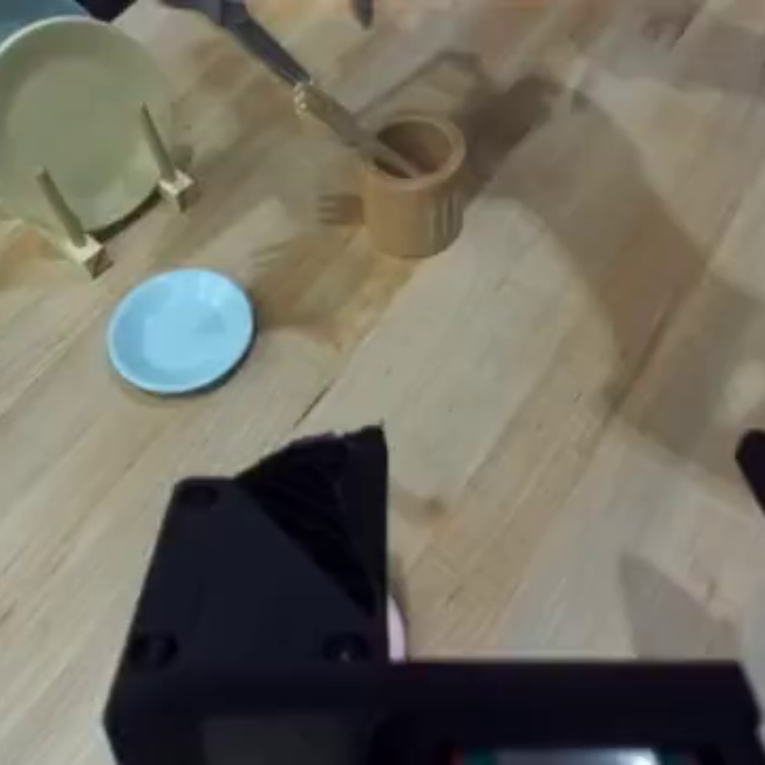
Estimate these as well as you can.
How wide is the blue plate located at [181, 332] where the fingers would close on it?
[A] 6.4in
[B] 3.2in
[B]
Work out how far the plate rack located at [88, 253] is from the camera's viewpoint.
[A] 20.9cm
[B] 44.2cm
[B]
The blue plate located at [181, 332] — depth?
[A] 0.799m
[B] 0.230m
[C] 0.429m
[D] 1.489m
[C]
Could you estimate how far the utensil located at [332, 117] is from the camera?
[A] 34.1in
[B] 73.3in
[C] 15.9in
[C]
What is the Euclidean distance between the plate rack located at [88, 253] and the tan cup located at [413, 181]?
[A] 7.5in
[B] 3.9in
[A]
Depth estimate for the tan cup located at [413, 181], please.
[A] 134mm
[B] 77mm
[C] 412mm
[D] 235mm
[C]
